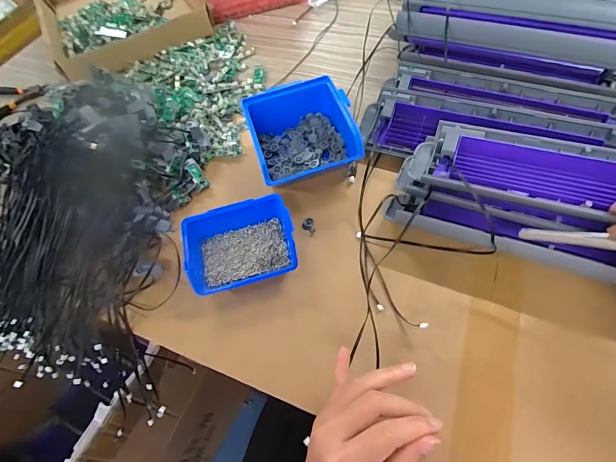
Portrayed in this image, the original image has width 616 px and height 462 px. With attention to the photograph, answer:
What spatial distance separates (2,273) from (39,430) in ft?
1.985

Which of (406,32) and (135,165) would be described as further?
(406,32)

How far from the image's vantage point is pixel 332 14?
67.1 cm

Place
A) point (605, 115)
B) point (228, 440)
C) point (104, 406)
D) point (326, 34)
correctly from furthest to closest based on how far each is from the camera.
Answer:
point (228, 440), point (326, 34), point (104, 406), point (605, 115)

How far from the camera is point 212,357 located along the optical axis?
1.170 ft

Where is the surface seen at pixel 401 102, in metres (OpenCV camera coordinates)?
(0.115, -0.158, 0.453)

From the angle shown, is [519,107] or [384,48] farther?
[384,48]

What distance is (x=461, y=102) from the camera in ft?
1.430

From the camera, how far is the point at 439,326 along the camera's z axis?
0.341m

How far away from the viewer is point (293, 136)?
488 mm

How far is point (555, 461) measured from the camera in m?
0.285

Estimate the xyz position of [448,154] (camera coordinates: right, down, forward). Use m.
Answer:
(0.143, -0.078, 0.376)

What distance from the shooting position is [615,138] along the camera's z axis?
0.385 meters

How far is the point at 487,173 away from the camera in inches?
14.21

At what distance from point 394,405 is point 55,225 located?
0.398 meters

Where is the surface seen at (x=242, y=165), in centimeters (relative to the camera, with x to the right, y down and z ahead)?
(-8.6, -8.6, 48.4)

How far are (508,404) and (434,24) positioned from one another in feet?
1.474

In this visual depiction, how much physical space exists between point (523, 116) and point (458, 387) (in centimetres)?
30.2

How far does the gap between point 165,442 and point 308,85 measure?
66.3cm

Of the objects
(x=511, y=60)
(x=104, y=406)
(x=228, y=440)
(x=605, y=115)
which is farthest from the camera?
(x=228, y=440)

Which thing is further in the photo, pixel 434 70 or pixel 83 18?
pixel 83 18

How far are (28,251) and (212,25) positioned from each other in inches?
19.43

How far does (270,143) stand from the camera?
48.5cm
